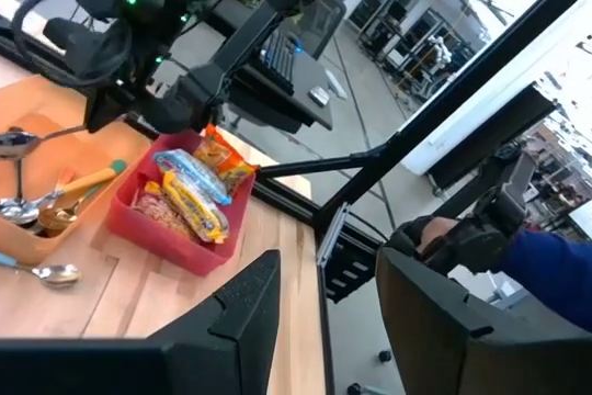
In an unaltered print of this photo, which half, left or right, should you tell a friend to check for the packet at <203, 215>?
left

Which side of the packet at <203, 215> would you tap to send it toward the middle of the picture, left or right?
left

